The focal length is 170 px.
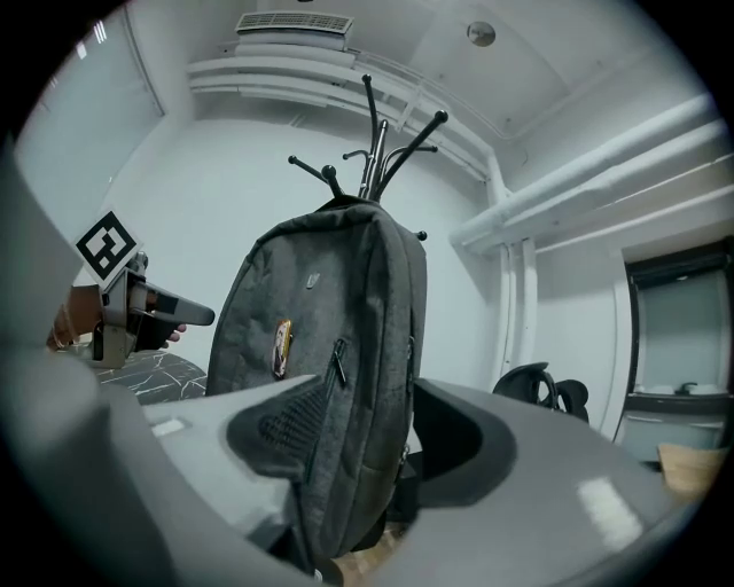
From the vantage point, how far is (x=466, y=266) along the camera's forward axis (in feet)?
4.63

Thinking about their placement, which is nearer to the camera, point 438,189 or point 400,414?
point 400,414

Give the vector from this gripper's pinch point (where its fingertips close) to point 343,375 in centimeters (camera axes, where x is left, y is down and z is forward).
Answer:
(1.7, 2.9, 5.2)

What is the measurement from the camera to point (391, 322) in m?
0.12

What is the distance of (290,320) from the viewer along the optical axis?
0.680ft

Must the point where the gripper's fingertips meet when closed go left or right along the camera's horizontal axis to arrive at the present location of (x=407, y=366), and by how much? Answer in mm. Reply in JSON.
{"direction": "right", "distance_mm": 37}

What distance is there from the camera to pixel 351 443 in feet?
0.41

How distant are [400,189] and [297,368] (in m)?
1.47

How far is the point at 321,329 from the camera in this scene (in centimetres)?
19.0

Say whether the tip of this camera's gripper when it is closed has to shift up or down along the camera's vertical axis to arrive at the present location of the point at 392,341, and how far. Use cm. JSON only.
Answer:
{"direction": "up", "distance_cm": 1.9}

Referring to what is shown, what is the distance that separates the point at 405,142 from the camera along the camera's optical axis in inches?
54.29

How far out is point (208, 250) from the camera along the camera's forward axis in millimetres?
806

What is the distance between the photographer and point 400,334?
0.12 meters

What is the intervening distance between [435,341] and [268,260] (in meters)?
1.24

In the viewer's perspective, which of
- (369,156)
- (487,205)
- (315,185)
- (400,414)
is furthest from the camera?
(487,205)

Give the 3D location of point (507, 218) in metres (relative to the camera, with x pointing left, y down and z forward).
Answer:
(-0.932, -0.492, 0.923)

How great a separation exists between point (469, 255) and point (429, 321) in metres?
0.78

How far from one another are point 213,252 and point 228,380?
99.0 centimetres

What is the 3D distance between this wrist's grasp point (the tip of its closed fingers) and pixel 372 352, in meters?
0.03

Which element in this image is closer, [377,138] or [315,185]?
[377,138]

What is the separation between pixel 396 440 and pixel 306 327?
0.15 meters

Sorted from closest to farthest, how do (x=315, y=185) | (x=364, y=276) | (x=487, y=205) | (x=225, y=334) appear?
(x=364, y=276), (x=225, y=334), (x=315, y=185), (x=487, y=205)

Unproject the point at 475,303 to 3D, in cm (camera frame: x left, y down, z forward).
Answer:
(-95.4, 10.2, 139.5)

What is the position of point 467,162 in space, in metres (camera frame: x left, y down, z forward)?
(-0.902, -1.180, 1.228)

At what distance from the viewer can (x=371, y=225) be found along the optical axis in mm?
159

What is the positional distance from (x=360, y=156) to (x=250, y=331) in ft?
5.03

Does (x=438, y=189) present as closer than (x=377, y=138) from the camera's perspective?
No
